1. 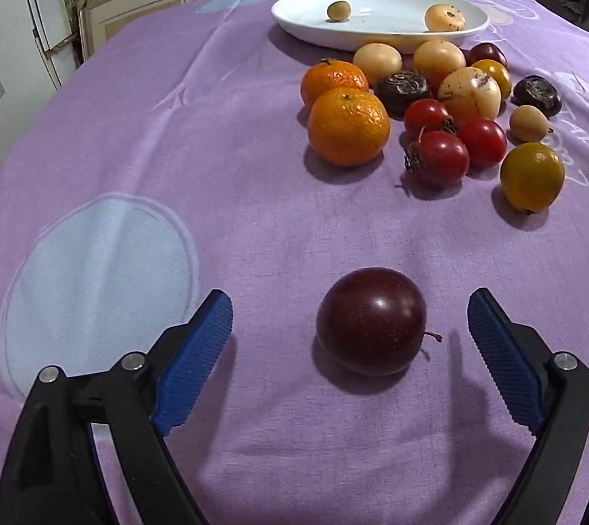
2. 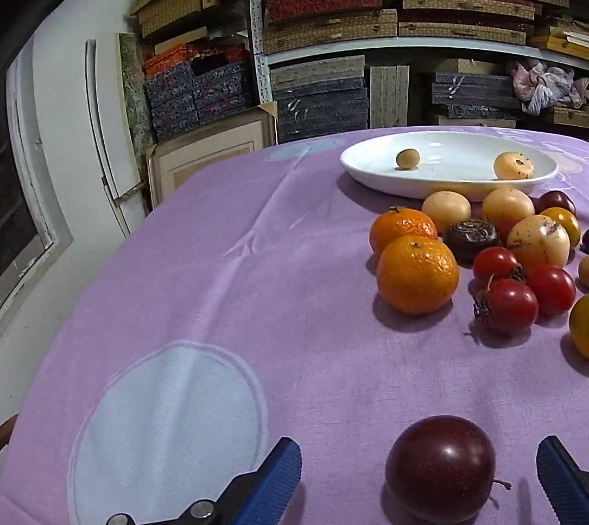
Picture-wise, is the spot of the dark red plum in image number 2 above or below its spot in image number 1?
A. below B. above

A.

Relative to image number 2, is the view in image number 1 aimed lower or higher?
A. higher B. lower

B.

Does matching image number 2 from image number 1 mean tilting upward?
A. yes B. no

A.

